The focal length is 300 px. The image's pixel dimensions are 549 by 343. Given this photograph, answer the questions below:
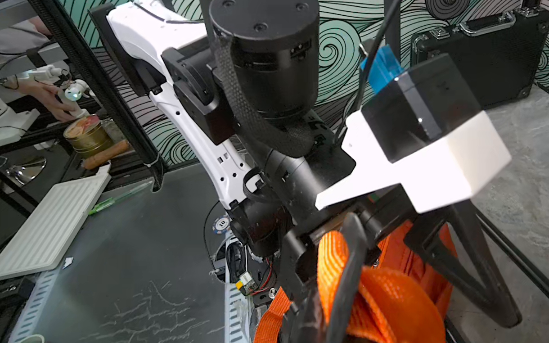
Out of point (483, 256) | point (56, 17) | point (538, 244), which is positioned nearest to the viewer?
point (483, 256)

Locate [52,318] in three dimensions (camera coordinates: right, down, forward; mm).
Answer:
(-376, 232, 638)

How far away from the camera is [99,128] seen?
2.951 feet

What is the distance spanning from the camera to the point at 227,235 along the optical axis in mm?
639

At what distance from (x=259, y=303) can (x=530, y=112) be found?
730 millimetres

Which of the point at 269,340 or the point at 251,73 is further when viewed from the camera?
the point at 269,340

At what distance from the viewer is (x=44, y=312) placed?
651 millimetres

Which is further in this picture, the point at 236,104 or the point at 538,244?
the point at 538,244

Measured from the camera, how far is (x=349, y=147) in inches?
5.73

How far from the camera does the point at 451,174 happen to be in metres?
0.09

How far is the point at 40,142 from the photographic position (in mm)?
1095

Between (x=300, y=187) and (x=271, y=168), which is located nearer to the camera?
(x=300, y=187)

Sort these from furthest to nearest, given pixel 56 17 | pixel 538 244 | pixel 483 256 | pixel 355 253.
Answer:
1. pixel 56 17
2. pixel 538 244
3. pixel 483 256
4. pixel 355 253

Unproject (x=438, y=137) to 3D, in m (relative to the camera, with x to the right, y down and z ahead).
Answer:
(0.054, -0.010, 0.092)

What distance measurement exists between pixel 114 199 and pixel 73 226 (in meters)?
0.09

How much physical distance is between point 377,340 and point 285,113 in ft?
0.45

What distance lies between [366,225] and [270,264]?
1.386 ft

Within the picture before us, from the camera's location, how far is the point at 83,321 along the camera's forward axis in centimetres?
61.5

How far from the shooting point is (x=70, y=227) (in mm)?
757

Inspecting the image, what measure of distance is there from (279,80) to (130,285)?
580mm

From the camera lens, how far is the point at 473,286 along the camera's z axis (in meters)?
0.18

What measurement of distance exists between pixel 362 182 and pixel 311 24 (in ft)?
0.27

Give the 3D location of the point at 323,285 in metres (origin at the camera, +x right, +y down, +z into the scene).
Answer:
(0.014, 0.029, 0.087)
